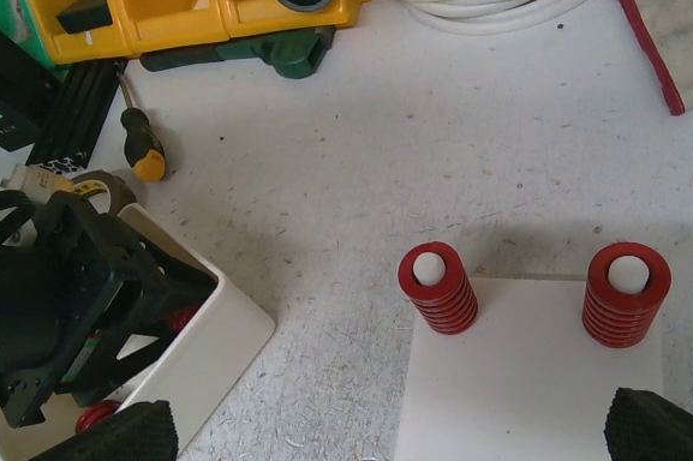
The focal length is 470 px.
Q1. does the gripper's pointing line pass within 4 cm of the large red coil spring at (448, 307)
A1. no

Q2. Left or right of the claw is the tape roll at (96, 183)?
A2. I'm going with left.

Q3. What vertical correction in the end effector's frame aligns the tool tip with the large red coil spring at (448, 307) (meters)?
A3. Go 0.046 m down.

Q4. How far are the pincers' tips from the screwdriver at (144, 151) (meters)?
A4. It's 0.374 m.

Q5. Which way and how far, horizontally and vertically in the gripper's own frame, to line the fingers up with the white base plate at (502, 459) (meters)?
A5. Move 0.056 m right and 0.109 m down.

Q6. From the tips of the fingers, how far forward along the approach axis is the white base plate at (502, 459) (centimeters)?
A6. The white base plate at (502, 459): 8.2 cm.

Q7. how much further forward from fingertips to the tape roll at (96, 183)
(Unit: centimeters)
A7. Something like 32.0 cm.

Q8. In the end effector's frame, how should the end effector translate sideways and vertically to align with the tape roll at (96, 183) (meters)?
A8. It's 0.255 m left and 0.052 m down.

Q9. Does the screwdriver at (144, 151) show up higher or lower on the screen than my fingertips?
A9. The screwdriver at (144, 151) is higher in the picture.

